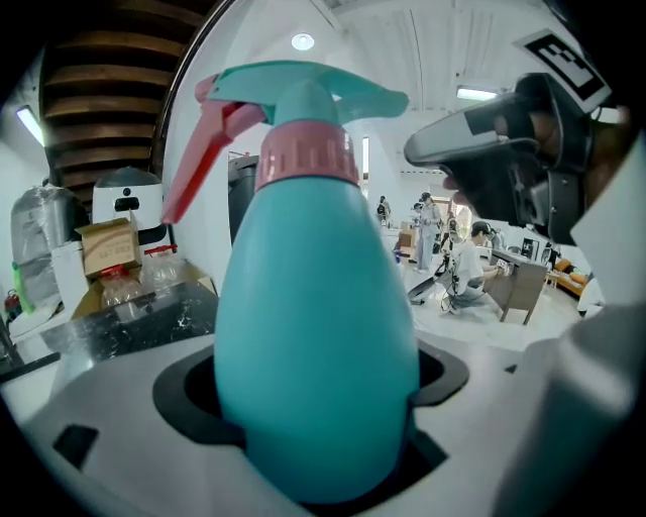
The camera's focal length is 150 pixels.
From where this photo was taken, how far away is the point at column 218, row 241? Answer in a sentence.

Seen from the camera, the point at column 218, row 241 lies at a depth of 0.513m.

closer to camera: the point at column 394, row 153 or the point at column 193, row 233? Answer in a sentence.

In the depth comparison of the point at column 394, row 153 and the point at column 193, row 233, the closer one is the point at column 193, row 233.

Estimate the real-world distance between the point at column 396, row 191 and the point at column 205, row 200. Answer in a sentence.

A straight line from the point at column 396, row 191 to the point at column 205, row 200 would be 6.107m long.

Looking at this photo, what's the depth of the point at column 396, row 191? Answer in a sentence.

The image puts the point at column 396, row 191 at a depth of 5.143m.

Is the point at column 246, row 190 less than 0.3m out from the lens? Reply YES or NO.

NO.

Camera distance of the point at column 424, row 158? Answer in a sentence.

Seen from the camera, the point at column 424, row 158 lies at a depth of 0.097m.

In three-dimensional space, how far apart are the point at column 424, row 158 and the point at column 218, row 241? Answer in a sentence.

The segment joining the point at column 424, row 158 and the point at column 218, row 241 has a length of 0.636m.

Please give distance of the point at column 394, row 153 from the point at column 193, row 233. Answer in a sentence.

The Euclidean distance from the point at column 394, row 153 to the point at column 193, row 233 measures 4.423m.

